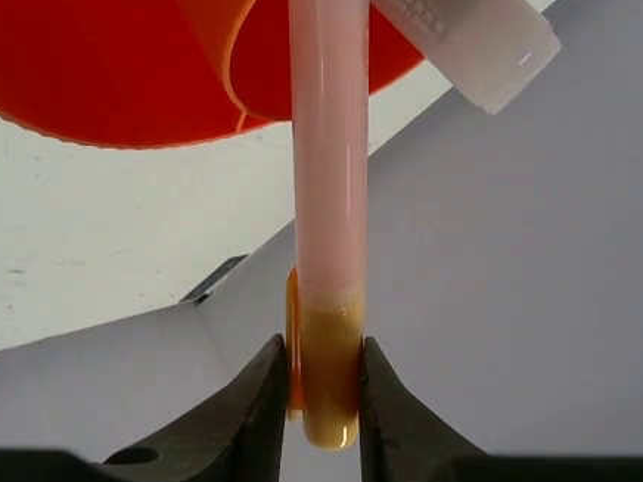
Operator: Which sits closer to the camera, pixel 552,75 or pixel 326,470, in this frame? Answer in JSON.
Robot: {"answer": "pixel 552,75"}
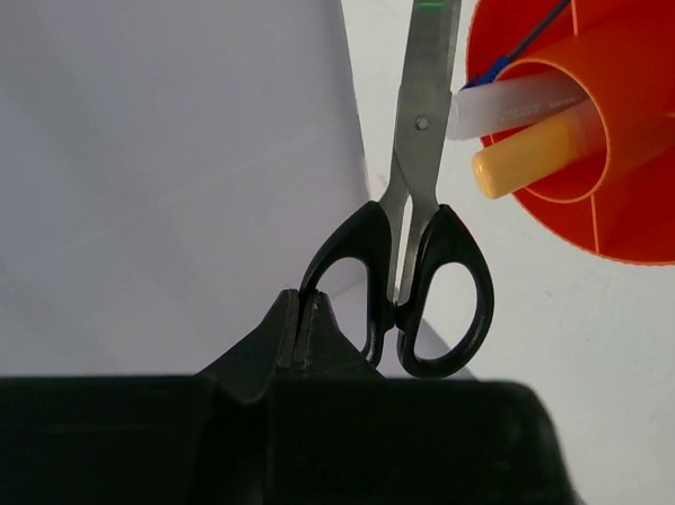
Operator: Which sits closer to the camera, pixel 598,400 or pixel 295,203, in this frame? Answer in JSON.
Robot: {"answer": "pixel 598,400"}
